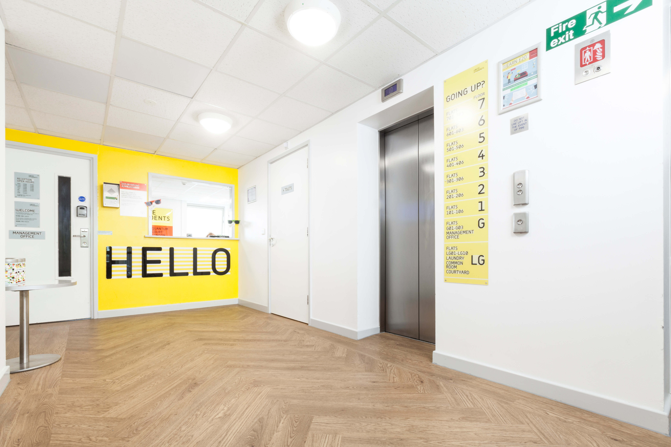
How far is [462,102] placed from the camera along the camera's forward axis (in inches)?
93.8

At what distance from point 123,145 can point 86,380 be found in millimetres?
3492

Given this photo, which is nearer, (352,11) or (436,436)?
(436,436)

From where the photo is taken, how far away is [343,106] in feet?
11.3

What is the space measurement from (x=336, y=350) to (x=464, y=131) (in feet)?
6.93

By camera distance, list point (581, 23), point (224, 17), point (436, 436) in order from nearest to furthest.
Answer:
point (436, 436), point (581, 23), point (224, 17)

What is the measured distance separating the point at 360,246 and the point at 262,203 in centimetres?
229

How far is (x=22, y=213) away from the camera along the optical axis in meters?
3.93

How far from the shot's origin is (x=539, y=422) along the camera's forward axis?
1634 mm

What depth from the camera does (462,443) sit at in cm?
147

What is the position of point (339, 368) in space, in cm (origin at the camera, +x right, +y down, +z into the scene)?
(3, 111, 241)

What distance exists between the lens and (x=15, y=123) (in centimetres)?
376

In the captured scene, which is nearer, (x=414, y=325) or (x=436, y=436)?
(x=436, y=436)

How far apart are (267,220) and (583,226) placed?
3.89m

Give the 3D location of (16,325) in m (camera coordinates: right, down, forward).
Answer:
(-3.89, 1.24, 3.86)

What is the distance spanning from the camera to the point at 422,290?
10.2 feet

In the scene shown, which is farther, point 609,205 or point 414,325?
point 414,325

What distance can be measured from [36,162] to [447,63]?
4.99 m

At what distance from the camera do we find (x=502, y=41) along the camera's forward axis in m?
2.16

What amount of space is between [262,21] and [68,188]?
3.82m

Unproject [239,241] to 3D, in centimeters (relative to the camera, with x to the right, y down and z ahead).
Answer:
(-173, 32, 568)

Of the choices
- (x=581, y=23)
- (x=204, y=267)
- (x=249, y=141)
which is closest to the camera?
(x=581, y=23)

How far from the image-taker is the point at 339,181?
11.5 feet
